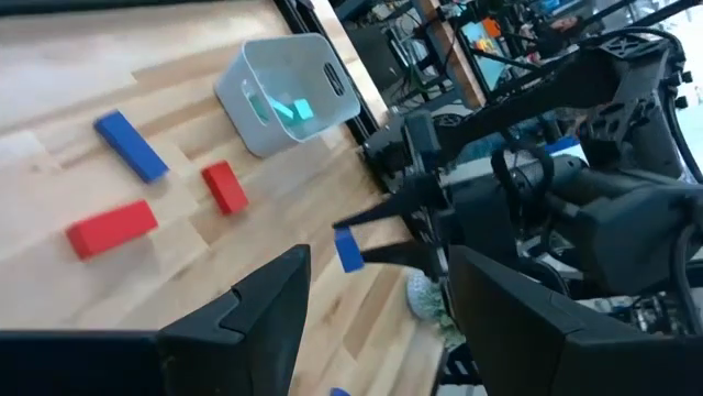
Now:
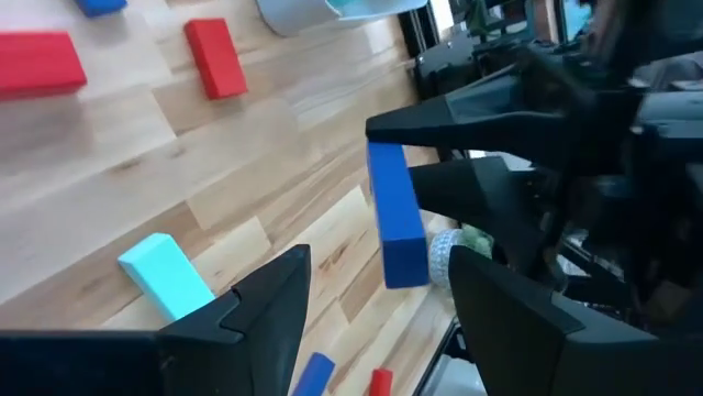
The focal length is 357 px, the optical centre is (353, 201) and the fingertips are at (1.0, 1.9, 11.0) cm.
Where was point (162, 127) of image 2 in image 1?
[198, 241]
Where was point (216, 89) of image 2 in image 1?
[229, 208]
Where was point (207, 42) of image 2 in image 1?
[217, 178]
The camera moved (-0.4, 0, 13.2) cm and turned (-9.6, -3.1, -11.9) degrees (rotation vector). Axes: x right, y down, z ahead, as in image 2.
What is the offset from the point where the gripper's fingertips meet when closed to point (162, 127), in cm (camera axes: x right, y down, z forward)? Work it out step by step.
In image 1: (198, 241)
Lens distortion: small
Corrected for the turn = (198, 241) rotated by (9.6, 3.1, 11.9) degrees = (221, 151)
Shift in x = 221 − 162 = 59 px
Pixels from centre = 221 − 353 = -132 px
Depth = (focal length × move right − pixels from centre × move ahead) ÷ shift = (357 × (-0.4) − (-132) × 13.2) ÷ 59 = (-142.8 − (-1742.4)) ÷ 59 = 1599.6 ÷ 59 = 27.1 cm
Right of the camera ≈ -14.7 cm
Down from the camera ≈ -5.7 cm
Offset = (right, down, depth) − fingertips = (-14.7, -5.7, 27.1) − (1.0, 1.9, 11.0) = (-15.7, -7.6, 16.1) cm
Between the fingers? no
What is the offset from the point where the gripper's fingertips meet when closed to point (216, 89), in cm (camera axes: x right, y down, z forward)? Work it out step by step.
In image 1: (229, 208)
Lens distortion: small
Corrected for the turn = (229, 208) rotated by (9.6, 3.1, 11.9) degrees = (256, 125)
Shift in x = 256 − 216 = 40 px
Pixels from centre = 256 − 353 = -97 px
Depth = (focal length × move right − pixels from centre × move ahead) ÷ shift = (357 × (-0.4) − (-97) × 13.2) ÷ 40 = (-142.8 − (-1280.4)) ÷ 40 = 1137.6 ÷ 40 = 28.4 cm
Right of the camera = (x − centre x) × depth ÷ focal length = (216 − 353) × 28.4 ÷ 357 = -10.9 cm
Down from the camera = (y − centre y) × depth ÷ focal length = (89 − 201) × 28.4 ÷ 357 = -8.9 cm
Offset = (right, down, depth) − fingertips = (-10.9, -8.9, 28.4) − (1.0, 1.9, 11.0) = (-11.9, -10.8, 17.4) cm
Between the fingers? no
